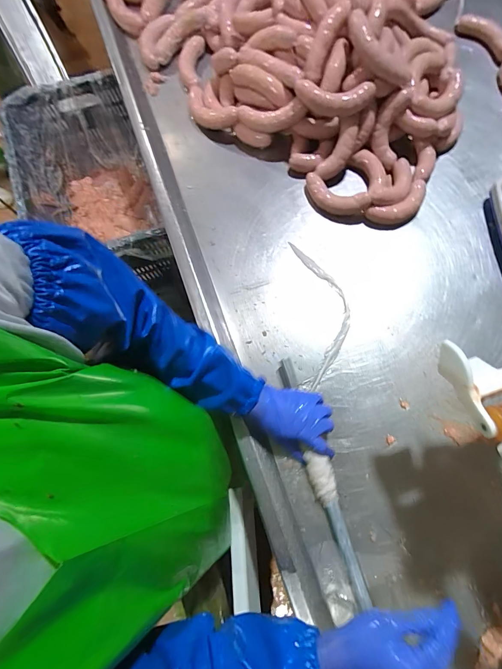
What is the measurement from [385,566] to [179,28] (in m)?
1.176

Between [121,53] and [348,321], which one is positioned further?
[121,53]

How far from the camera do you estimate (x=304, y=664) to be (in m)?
0.311

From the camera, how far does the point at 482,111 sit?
72.2cm

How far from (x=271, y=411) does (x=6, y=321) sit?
35.7cm

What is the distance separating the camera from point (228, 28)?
31.41 inches

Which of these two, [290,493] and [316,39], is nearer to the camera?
[290,493]

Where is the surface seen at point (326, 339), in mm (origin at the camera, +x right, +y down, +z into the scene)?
(151, 15, 604)

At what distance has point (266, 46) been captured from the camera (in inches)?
27.69

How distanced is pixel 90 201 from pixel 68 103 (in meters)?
0.253

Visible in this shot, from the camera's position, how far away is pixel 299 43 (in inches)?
26.58

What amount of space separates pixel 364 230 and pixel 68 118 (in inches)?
37.12

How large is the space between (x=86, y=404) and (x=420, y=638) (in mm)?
409

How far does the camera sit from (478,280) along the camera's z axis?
60.8 cm

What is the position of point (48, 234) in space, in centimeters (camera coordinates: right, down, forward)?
(-16.6, -8.2, 32.3)

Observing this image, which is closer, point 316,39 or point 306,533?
point 306,533

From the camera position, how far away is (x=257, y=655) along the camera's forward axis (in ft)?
1.079

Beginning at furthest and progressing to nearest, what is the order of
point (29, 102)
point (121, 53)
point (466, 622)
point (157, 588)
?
1. point (29, 102)
2. point (121, 53)
3. point (466, 622)
4. point (157, 588)

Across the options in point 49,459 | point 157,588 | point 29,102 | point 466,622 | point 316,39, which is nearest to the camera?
point 49,459

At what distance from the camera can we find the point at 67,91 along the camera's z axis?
3.426 feet

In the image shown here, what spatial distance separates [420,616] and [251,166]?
82.7 centimetres

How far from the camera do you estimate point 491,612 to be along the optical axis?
0.429m

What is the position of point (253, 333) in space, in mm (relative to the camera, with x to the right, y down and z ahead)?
(16, 4, 627)
